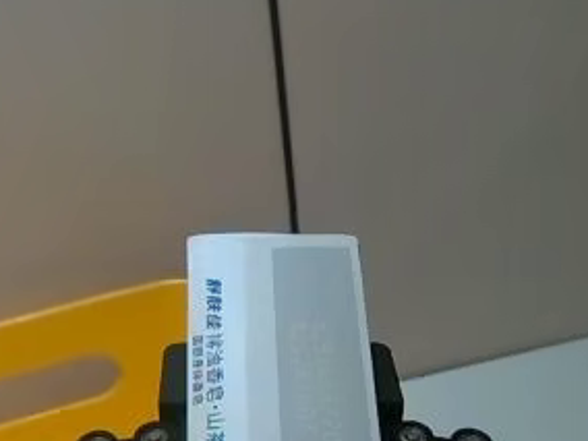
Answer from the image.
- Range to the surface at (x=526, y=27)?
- 14.2in.
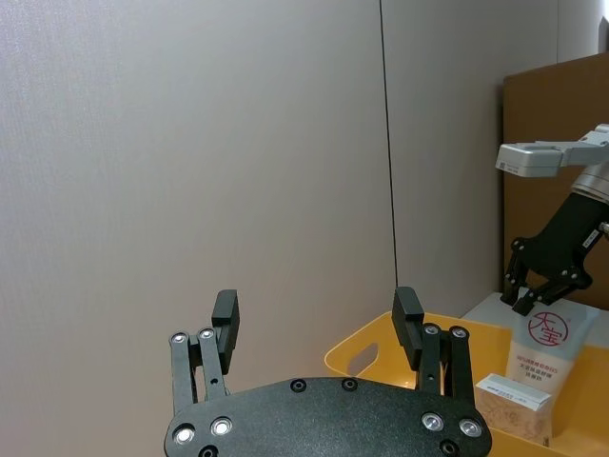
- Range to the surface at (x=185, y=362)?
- 6.1in.
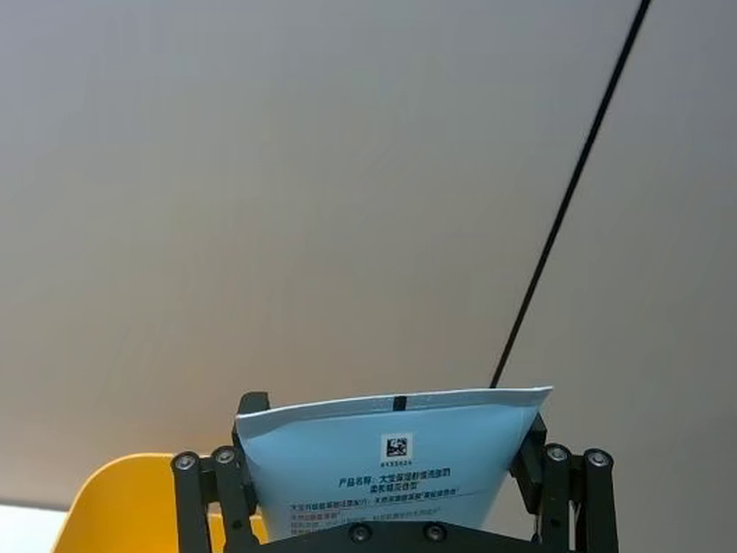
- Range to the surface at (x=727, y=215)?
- 10.2in.
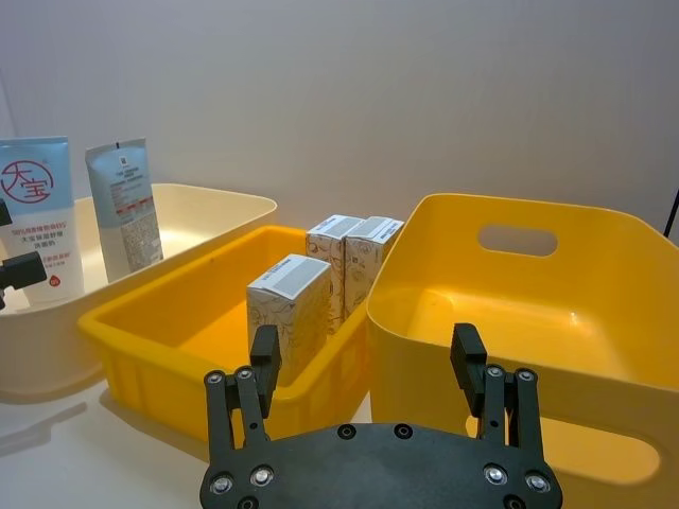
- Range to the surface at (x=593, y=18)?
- 14.7in.
